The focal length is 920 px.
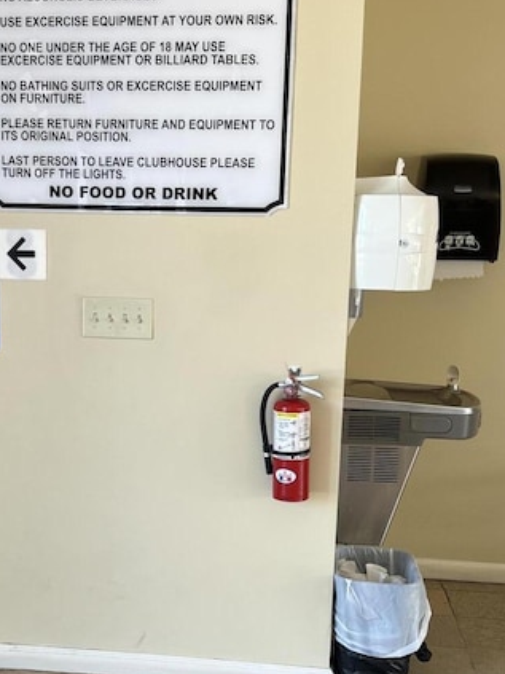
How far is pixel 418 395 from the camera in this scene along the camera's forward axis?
300 centimetres

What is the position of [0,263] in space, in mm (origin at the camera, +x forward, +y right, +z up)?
(2713, -755, 219)

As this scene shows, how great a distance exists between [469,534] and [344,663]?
1220 mm

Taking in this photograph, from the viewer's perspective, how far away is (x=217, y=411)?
2.74 m

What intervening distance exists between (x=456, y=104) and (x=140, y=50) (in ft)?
4.84

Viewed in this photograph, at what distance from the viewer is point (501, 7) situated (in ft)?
11.8

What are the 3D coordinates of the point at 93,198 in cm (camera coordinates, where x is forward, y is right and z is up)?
(268, -47, 40)

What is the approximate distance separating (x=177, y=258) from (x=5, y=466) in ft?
2.74

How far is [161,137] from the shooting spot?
265 cm

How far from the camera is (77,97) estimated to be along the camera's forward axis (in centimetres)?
266

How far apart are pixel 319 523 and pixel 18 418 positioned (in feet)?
3.19

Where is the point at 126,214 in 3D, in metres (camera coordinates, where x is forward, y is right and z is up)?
(2.69, -0.37, 0.36)

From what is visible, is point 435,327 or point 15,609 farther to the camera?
point 435,327

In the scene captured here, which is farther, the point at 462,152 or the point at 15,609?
the point at 462,152

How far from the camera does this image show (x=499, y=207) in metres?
3.55

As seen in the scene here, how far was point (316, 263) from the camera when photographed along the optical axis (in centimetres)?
268

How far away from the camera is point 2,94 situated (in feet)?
8.76

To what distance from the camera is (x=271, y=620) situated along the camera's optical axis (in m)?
2.78

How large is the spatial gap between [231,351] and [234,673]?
3.27ft

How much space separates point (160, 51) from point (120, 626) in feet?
5.66

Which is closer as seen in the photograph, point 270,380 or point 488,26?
point 270,380
